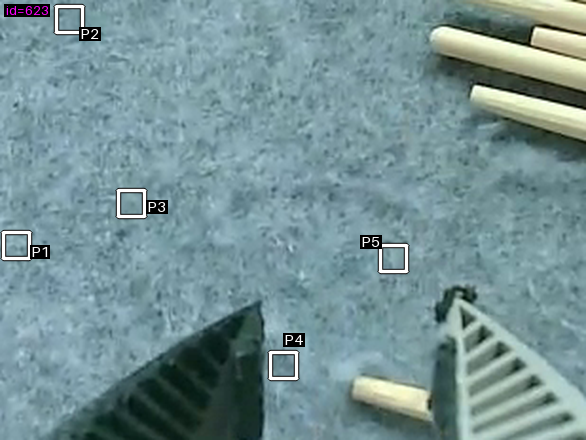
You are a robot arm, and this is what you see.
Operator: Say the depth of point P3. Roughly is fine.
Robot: The depth is 19 cm.
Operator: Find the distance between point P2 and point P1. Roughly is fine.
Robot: Just about 6 cm.
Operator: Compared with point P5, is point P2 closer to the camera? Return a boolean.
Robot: False
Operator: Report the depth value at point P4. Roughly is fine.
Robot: Depth: 17 cm.
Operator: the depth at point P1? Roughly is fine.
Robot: I'd say 19 cm.
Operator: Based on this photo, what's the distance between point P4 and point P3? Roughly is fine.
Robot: Best guess: 5 cm.
